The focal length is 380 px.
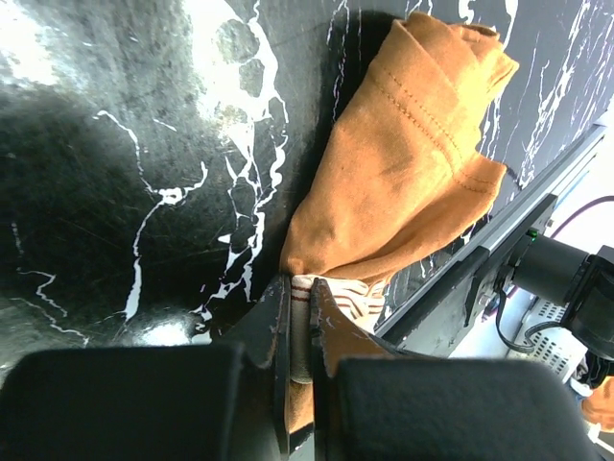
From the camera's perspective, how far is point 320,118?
0.132 metres

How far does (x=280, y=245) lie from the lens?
14.4 cm

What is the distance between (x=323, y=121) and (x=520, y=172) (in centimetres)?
27.3

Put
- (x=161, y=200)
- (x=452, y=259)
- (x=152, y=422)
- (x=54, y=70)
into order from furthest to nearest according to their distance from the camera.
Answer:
(x=452, y=259) > (x=161, y=200) > (x=54, y=70) > (x=152, y=422)

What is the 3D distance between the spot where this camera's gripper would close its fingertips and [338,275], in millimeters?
14

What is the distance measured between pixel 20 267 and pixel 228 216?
0.182 feet

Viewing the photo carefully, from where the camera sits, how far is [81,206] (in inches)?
3.46

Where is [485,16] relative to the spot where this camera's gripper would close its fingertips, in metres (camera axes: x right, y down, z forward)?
(0.089, -0.126, 0.033)

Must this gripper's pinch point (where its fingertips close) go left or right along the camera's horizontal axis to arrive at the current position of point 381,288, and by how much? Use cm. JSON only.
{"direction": "right", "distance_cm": 3.5}

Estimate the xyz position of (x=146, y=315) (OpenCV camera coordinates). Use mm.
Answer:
(-49, 25, 113)

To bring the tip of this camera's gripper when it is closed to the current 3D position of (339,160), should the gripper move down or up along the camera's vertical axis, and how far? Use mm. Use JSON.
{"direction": "up", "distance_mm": 45}

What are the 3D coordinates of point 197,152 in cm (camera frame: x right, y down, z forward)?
(-3.1, -2.3, 10.3)

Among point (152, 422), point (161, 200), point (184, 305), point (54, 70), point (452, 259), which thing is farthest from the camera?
point (452, 259)

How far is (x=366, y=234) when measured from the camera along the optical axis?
0.467 feet

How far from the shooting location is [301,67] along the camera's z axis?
0.382 feet

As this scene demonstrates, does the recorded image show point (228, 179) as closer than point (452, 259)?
Yes

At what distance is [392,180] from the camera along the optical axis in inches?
5.33

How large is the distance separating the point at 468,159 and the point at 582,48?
0.857 ft

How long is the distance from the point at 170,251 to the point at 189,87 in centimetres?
4.6

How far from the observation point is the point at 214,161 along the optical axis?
10.9 centimetres

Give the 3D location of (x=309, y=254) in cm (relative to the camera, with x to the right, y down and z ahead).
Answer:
(0.0, 0.8, 13.8)

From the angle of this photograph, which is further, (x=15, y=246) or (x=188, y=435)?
(x=15, y=246)

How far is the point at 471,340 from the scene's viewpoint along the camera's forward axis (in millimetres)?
451

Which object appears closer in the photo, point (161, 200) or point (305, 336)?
point (161, 200)

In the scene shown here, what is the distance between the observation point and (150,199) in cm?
9.9

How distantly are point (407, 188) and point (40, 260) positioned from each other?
11.3 cm

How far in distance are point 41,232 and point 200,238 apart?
42 millimetres
